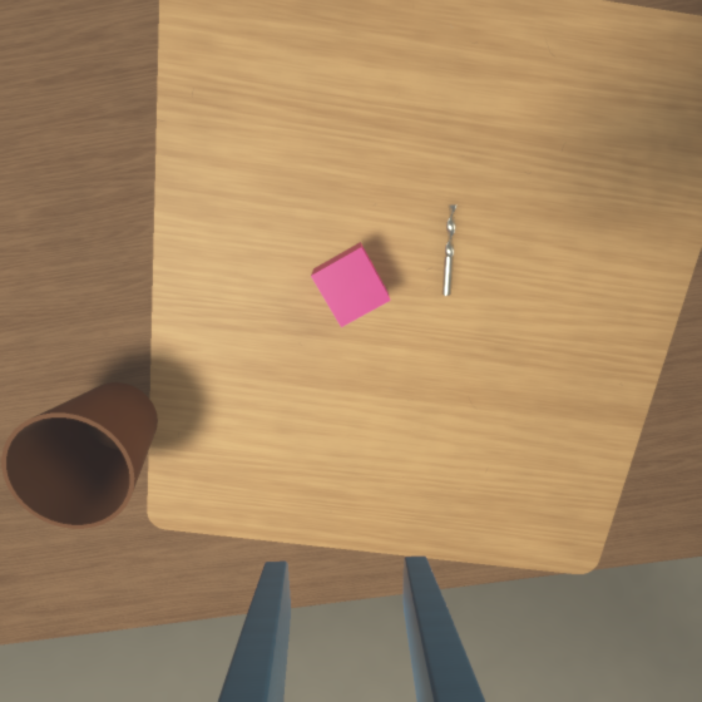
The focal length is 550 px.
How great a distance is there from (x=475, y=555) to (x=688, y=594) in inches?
16.75

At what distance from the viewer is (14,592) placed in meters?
0.501

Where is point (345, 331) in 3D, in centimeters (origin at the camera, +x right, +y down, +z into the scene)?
(-0.4, -1.5, 42.7)

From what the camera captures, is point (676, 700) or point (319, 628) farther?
point (319, 628)

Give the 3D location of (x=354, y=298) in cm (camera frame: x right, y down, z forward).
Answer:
(0.2, -3.7, 38.7)

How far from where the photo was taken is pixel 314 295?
41.8cm

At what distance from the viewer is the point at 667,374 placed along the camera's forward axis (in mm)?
440

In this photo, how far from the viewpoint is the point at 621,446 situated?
45.9 centimetres

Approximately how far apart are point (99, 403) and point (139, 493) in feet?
0.398

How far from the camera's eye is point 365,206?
398mm

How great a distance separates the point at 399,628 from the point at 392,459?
0.398m

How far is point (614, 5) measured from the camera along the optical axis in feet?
1.181

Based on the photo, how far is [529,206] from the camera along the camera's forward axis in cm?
39.9

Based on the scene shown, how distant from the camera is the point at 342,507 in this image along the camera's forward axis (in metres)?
0.475

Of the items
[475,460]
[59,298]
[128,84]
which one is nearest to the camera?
[128,84]

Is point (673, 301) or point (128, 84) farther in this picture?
point (673, 301)

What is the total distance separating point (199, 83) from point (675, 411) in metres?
0.440
